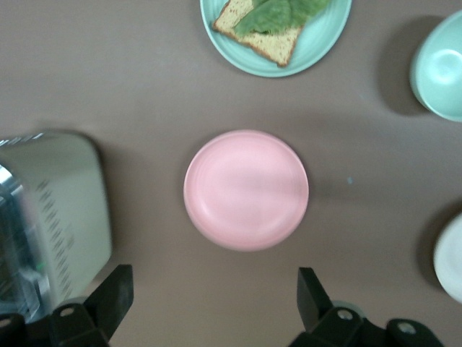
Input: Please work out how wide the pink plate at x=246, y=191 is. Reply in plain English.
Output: The pink plate at x=246, y=191 is approximately 20 cm in width.
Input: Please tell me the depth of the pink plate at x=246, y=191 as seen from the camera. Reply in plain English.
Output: Relative to the camera, the pink plate at x=246, y=191 sits at a depth of 47 cm.
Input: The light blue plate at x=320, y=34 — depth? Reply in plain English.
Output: From the lens, the light blue plate at x=320, y=34 is about 39 cm away.
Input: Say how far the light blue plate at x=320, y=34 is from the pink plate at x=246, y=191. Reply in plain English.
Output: Going straight from the light blue plate at x=320, y=34 to the pink plate at x=246, y=191 covers 26 cm.
